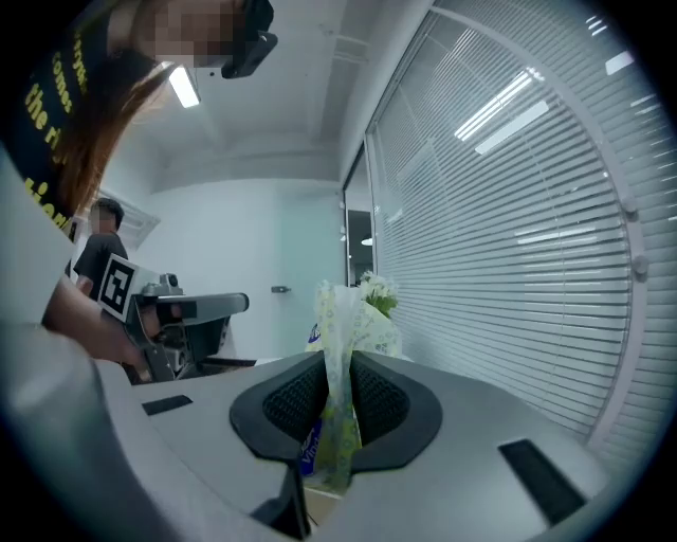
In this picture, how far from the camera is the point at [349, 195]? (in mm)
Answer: 2083 mm
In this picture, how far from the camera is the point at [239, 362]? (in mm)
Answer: 1749 mm
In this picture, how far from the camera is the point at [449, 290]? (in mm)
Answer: 514 mm
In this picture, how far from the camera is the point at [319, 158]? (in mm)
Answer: 2135 mm
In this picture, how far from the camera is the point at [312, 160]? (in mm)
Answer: 2111 mm
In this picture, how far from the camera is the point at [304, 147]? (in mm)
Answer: 2092 mm
